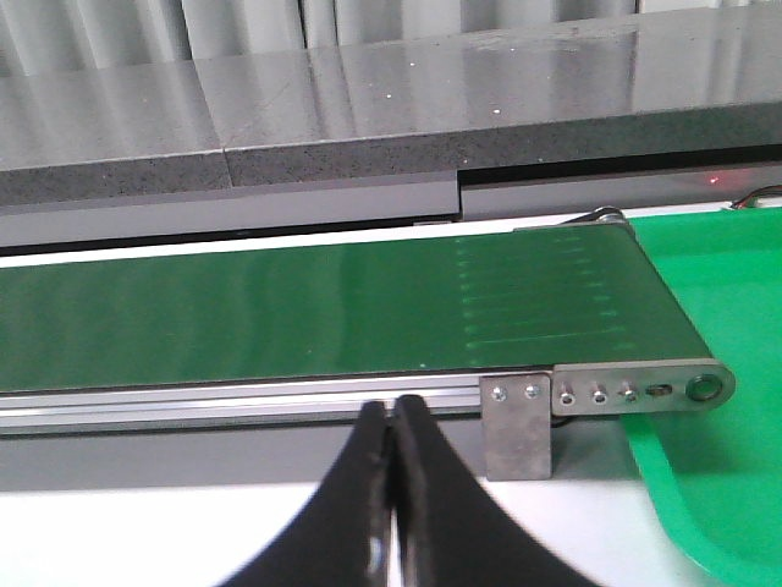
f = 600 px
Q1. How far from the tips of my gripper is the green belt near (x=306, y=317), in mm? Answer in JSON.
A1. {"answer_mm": 237}

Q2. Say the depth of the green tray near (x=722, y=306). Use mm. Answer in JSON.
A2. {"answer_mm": 430}

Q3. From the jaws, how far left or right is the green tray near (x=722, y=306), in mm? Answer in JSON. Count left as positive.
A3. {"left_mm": -233}

